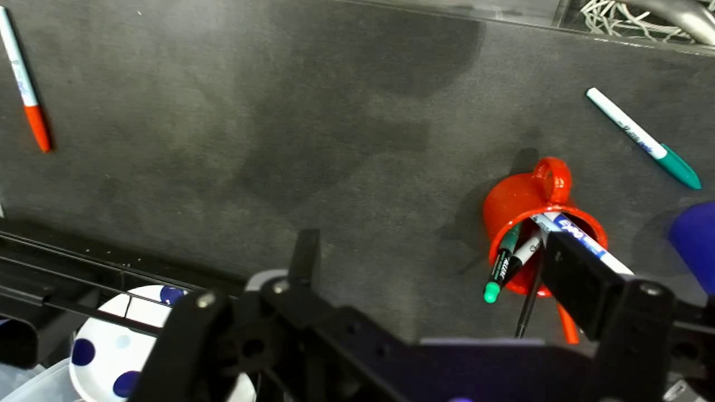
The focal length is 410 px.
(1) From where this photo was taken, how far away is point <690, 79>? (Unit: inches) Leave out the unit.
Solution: 13.5
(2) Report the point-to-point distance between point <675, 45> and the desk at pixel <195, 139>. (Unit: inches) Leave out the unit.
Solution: 17.3
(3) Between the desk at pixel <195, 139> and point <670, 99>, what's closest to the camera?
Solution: point <670, 99>
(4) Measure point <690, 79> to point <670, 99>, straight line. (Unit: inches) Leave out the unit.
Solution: 0.8
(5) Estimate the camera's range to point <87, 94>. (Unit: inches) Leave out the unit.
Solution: 16.3
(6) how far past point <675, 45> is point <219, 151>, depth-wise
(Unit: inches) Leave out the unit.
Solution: 3.6
